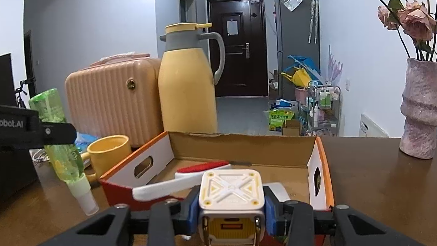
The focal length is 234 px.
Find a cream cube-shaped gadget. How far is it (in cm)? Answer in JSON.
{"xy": [231, 203], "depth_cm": 11.4}
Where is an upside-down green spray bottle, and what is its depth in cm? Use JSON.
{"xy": [67, 163], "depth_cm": 17.1}
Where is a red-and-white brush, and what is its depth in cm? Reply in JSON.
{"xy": [181, 183], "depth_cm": 29.6}
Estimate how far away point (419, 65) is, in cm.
38.5
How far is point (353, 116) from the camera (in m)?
1.580
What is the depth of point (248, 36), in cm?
433.9
